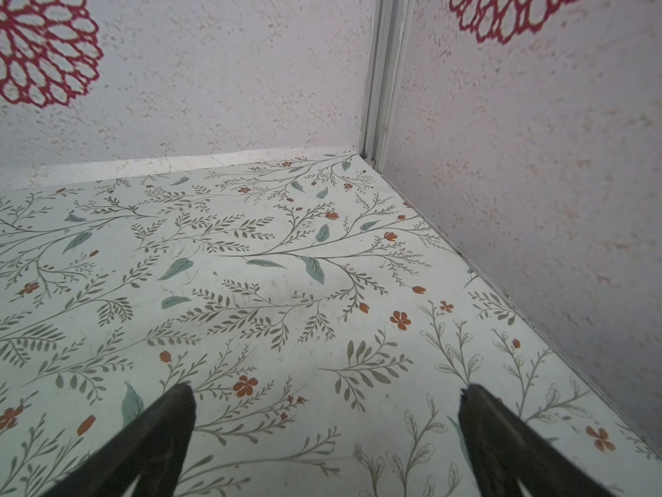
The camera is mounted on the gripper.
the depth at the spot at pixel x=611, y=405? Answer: 19.2 centimeters.
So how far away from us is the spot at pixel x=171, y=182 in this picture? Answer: 37.6 centimeters.
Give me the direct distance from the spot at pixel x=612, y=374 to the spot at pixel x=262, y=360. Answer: 29.3 centimeters.
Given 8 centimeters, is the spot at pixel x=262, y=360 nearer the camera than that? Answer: No.
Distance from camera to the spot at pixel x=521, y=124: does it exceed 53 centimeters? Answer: No.
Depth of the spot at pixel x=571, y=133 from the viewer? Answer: 23.5 centimeters.
